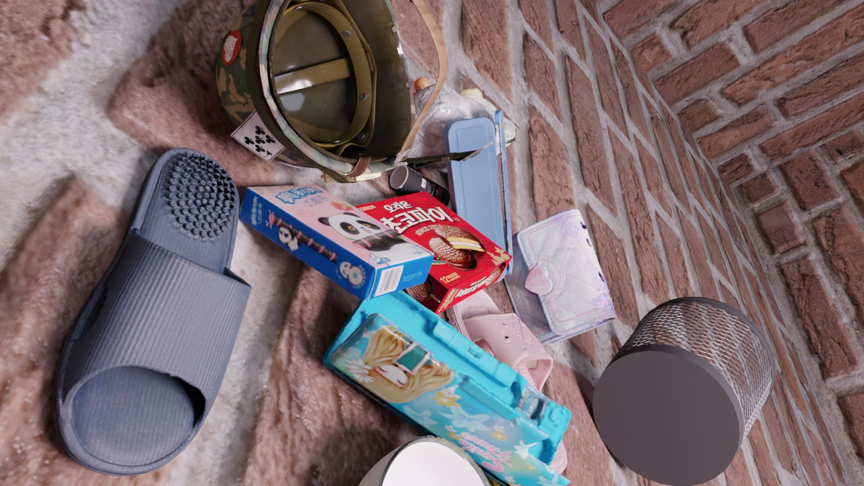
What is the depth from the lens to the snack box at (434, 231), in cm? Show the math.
Edges: (387, 198), (451, 307)
True size parallel to the image plane ≈ 13.6 cm
Apparent size = √((451 - 387)² + (307 - 198)²) = 126 px
Focal length ≈ 620 px
Depth = focal length × true size / apparent size = 620 × 13.6 / 126 = 66.9 cm
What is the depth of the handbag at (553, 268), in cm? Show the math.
Edges: (534, 223), (574, 336)
True size parallel to the image plane ≈ 16.1 cm
Apparent size = √((574 - 534)² + (336 - 223)²) = 120 px
Depth = focal length × true size / apparent size = 620 × 16.1 / 120 = 83.2 cm
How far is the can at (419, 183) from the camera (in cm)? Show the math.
Edges: (390, 173), (448, 204)
True size parallel to the image plane ≈ 8.1 cm
Apparent size = √((448 - 390)² + (204 - 173)²) = 66 px
Depth = focal length × true size / apparent size = 620 × 8.1 / 66 = 76.1 cm
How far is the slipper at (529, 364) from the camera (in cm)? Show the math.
Edges: (455, 304), (567, 464)
True size parallel to the image plane ≈ 22.1 cm
Apparent size = √((567 - 455)² + (464 - 304)²) = 195 px
Depth = focal length × true size / apparent size = 620 × 22.1 / 195 = 70.3 cm
